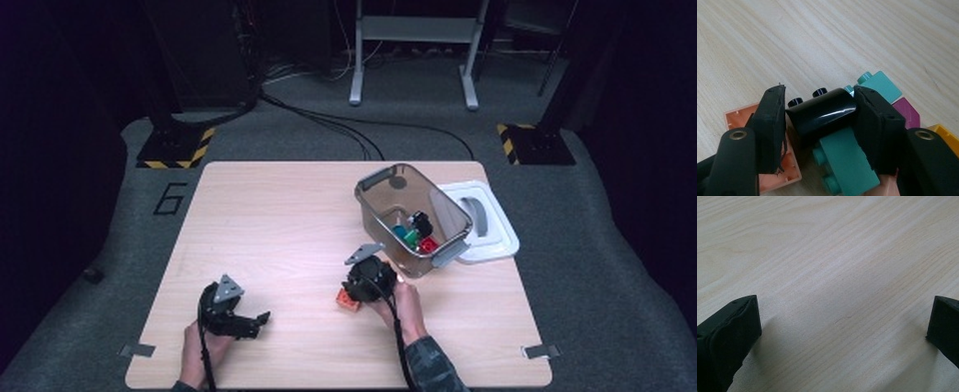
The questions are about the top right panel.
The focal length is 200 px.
Q1. wondering how long the glossy black rounded brick at (x=822, y=115) is
[a] 1.1 in
[b] 1.8 in
A1. a

Q2. Can you estimate how wide the glossy black rounded brick at (x=822, y=115) actually is?
A2. 0.6 in

Q3. Depth to the teal brick at (x=847, y=165), please.
[a] 6.9 in
[b] 12.7 in
[c] 3.8 in
A3. c

